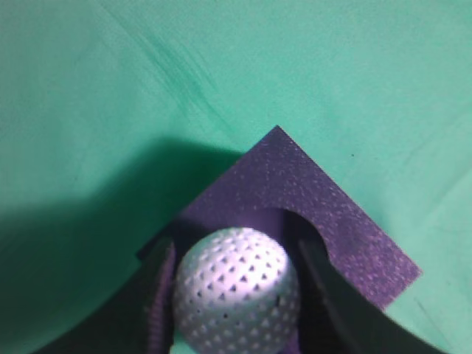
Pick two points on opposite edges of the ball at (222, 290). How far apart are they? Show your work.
True span ~ 3.4 cm
Edges: (175, 290), (299, 290)
Span in pixels = 299 - 175 = 124 px
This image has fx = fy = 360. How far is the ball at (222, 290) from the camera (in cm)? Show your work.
Depth = focal length * true span / span in pixels = 360 * 3.4 / 124 = 9.9 cm
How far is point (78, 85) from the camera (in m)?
0.268
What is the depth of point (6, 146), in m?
0.263
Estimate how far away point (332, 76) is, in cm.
25.1
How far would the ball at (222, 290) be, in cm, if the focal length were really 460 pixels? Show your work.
Depth = focal length * true span / span in pixels = 460 * 3.4 / 124 = 12.6 cm
